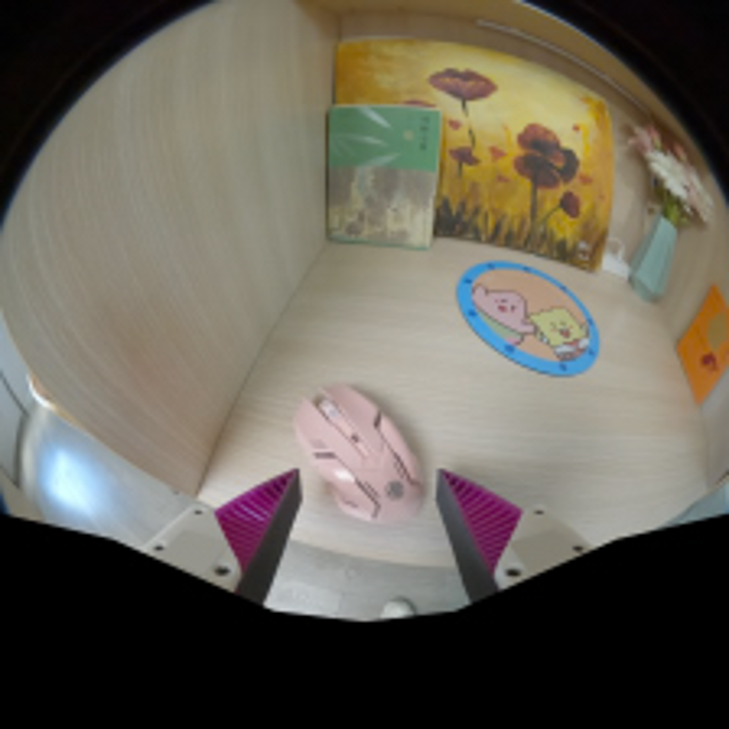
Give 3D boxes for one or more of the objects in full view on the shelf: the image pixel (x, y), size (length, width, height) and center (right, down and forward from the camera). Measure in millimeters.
- pink computer mouse: [346, 437]; [112, 61, 41]; [-5, 67, 199] mm

